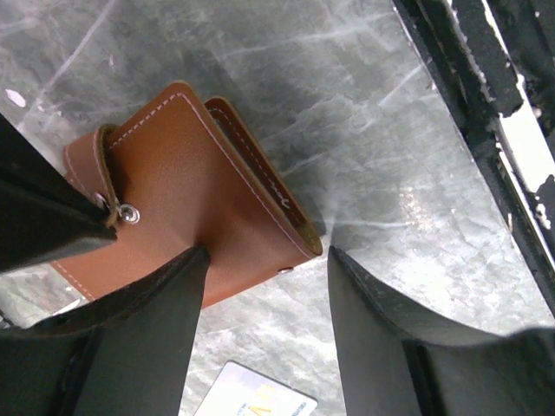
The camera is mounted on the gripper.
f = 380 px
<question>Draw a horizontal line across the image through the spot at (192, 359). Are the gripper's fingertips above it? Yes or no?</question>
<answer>Yes</answer>
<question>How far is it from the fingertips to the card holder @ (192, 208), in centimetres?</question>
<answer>About 3.4 centimetres</answer>
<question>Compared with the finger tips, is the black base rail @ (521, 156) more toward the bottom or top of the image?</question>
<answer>Top</answer>
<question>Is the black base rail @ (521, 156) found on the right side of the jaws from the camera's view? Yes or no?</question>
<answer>Yes</answer>
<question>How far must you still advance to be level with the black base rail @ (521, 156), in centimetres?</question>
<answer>About 1.3 centimetres</answer>
